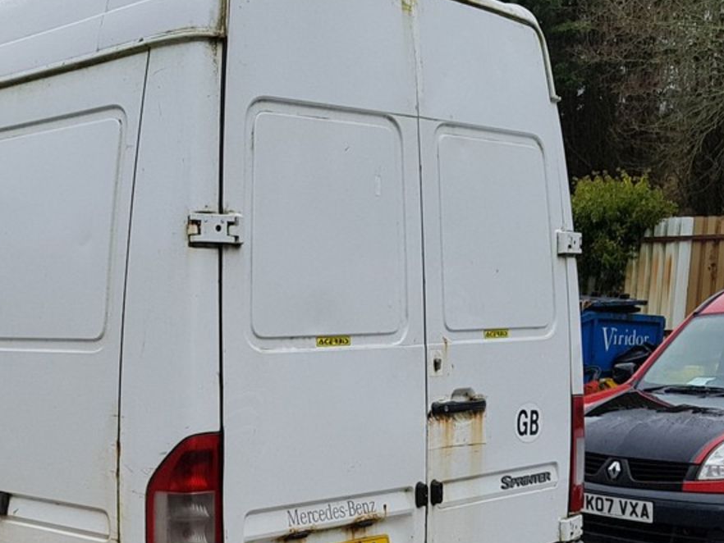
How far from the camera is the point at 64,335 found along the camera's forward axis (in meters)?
3.35

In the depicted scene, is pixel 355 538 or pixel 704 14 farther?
pixel 704 14

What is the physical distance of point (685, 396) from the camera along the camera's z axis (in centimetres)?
775

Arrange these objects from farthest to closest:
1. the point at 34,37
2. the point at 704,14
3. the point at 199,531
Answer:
the point at 704,14 → the point at 34,37 → the point at 199,531

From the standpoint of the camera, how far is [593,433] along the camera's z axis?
7.31 meters

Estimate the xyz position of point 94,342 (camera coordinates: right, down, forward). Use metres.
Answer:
(-0.77, 0.20, 3.26)

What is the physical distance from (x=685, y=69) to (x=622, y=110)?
5864 mm

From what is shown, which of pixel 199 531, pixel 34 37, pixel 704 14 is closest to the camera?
pixel 199 531

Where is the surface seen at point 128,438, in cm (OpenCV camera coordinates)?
(-65, 46, 314)

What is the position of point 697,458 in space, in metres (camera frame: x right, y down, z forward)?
(1.89, 1.08, 6.85)

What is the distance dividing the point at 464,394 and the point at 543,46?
1.43m

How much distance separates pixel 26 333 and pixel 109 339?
39cm

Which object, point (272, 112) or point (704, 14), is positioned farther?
point (704, 14)

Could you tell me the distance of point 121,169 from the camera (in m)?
3.29

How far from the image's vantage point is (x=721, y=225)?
1624 cm

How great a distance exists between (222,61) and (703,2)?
15.7m

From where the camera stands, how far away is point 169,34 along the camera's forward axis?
3271 millimetres

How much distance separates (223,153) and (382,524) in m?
1.27

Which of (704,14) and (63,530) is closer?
(63,530)

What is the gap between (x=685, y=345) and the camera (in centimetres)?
842

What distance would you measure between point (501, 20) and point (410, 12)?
1.83 ft

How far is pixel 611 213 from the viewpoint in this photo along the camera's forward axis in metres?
17.0

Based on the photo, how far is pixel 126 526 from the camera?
311 centimetres
